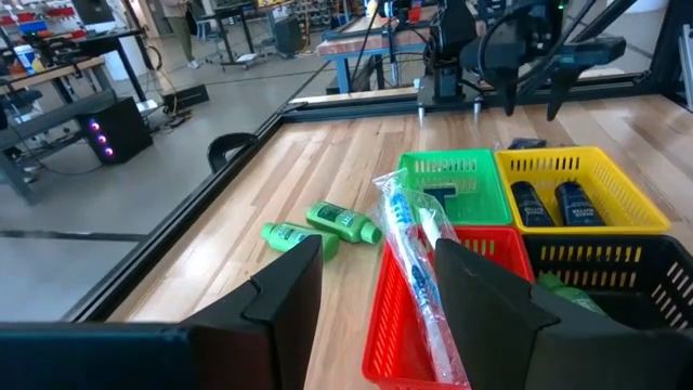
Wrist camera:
Q: Tell me if the spot at pixel (139,235) is beyond 360 cm from the camera. Yes or no?
A: No.
Q: Estimate the camera's range to the spot at pixel (55,213).
A: 264 cm.
Q: how far away is the spot at pixel (136,239) from the camera in this shot
A: 213 cm.
Q: Distance of the spot at pixel (229,242) from the lens?
A: 45 cm.
Q: Is the spot at pixel (63,132) nearer the camera than the spot at pixel (450,96) is? Yes or no?
A: No.
Q: Distance of the spot at pixel (64,108) from the lens?
A: 315 cm.
Q: How far is the spot at pixel (64,108) away from the spot at pixel (136,239)?
A: 195 cm.
Q: The spot at pixel (63,132) is how far from the spot at pixel (450,96)?
A: 423 cm.
